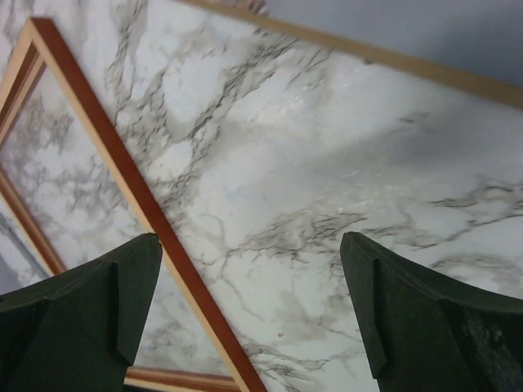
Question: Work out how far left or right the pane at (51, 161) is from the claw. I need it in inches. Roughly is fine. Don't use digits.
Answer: Ten inches left

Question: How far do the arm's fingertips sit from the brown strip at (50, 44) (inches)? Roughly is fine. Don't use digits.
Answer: Eleven inches

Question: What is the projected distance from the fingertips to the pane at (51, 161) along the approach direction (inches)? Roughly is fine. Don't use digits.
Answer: Eight inches

